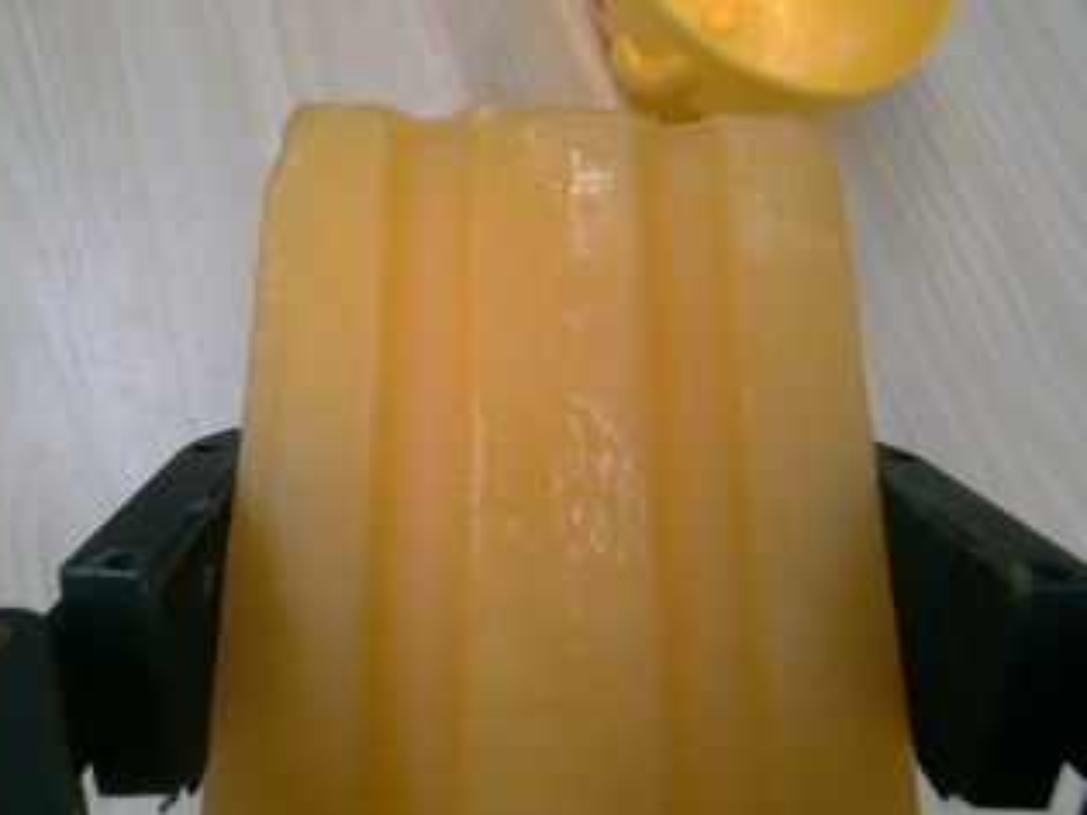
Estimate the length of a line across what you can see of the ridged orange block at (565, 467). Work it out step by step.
Real span ≈ 6.6 cm
Opposite edges: (243, 467), (871, 467)
Apparent span = 871 − 243 = 628 px
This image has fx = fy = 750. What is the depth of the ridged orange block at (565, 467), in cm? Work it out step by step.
Depth = focal length × real span / apparent span = 750 × 6.6 / 628 = 7.9 cm
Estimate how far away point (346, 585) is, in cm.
7.5
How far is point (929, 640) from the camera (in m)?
0.071
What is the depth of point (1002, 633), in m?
0.062
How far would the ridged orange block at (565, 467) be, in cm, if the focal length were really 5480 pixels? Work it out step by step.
Depth = focal length × real span / apparent span = 5480 × 6.6 / 628 = 57.6 cm
